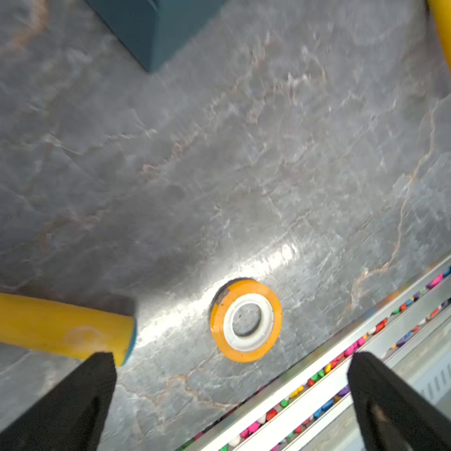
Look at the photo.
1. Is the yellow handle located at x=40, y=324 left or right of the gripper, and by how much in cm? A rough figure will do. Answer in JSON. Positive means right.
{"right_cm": -9}
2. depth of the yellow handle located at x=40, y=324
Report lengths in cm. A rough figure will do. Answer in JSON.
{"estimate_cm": 13}
